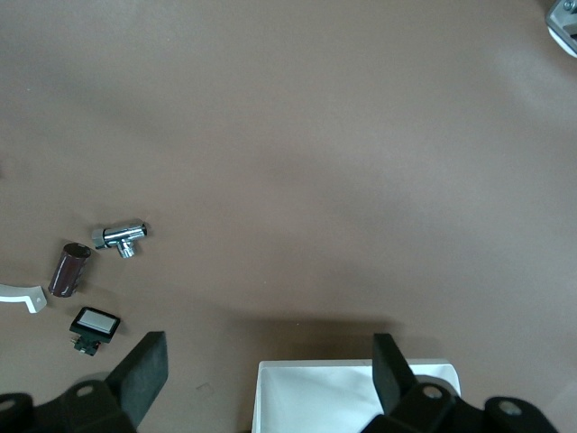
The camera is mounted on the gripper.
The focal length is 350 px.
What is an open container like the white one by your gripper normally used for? It is normally used for holding or collecting small items.
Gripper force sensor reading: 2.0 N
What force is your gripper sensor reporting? The gripper force sensor is reporting 2.0 N.
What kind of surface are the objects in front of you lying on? They are lying on a plain, smooth, greyish-beige surface.
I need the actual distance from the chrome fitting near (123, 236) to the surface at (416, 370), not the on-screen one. 400 mm.
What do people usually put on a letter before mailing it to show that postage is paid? A postage stamp
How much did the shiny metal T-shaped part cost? I can't tell its price from a photo.
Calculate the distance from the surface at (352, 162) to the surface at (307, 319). 232 mm.
